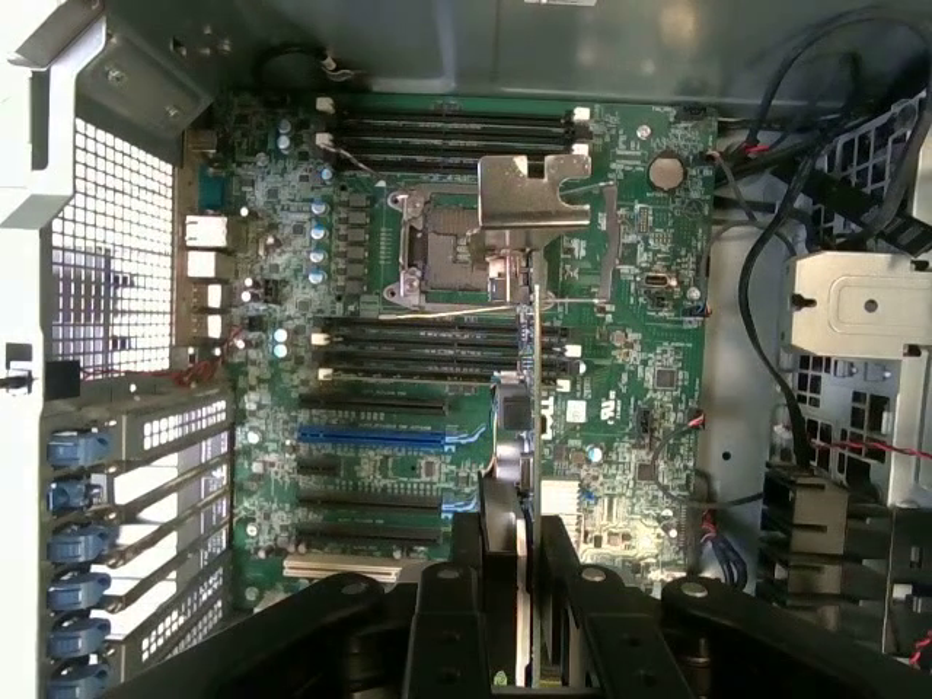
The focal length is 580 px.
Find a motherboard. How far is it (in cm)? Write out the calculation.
Location: (376, 341)
Edges: (224, 351), (702, 351)
Apparent size = 702 - 224 = 478 px
Real size ~ 28.8 cm
Depth = focal length * real size / apparent size = 580 * 28.8 / 478 = 34.9 cm
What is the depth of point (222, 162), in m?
0.344
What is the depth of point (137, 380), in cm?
28.3
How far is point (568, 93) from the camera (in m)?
0.329
